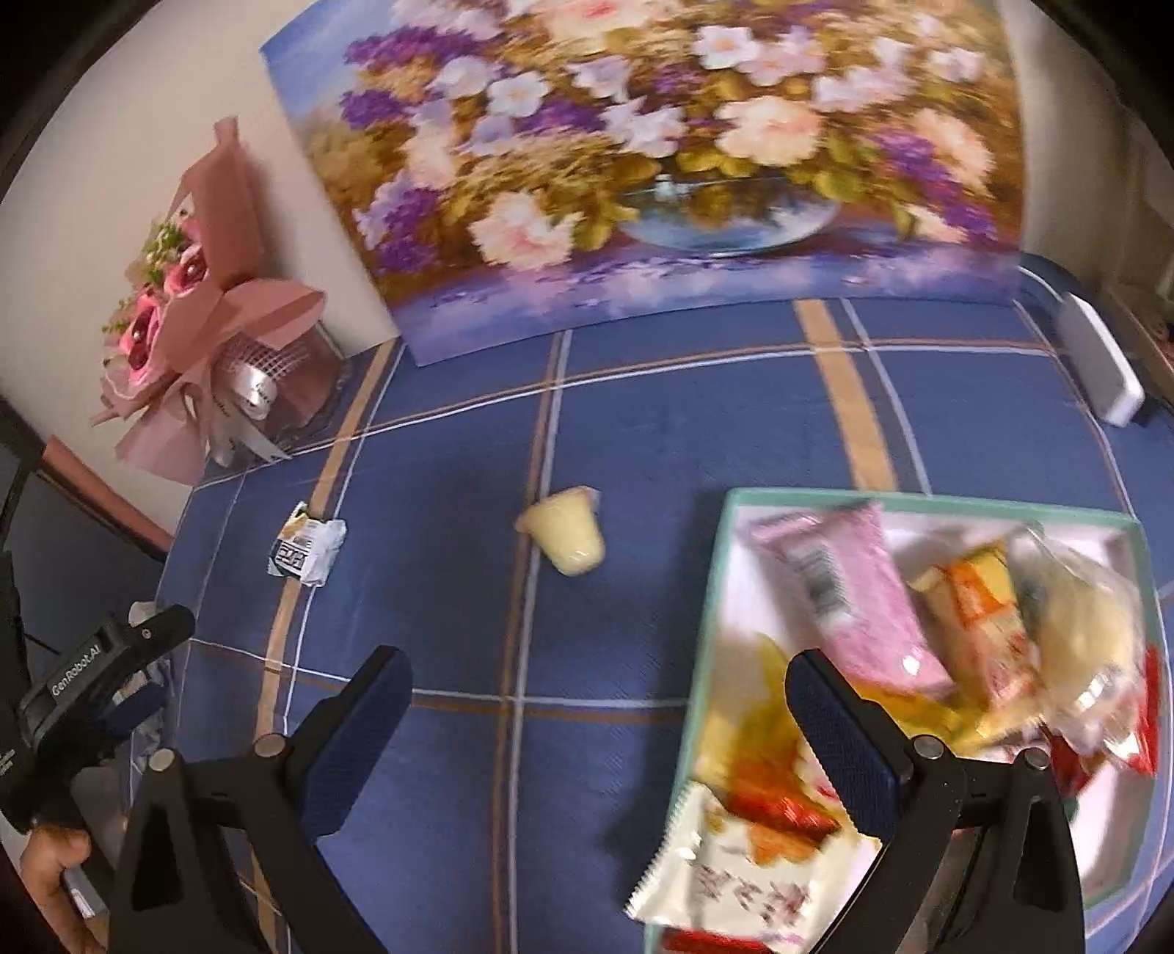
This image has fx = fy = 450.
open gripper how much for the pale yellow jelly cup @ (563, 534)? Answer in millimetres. 38 millimetres
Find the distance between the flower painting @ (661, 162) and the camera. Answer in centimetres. 24.1 centimetres
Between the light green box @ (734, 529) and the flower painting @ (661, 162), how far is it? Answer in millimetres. 255 millimetres
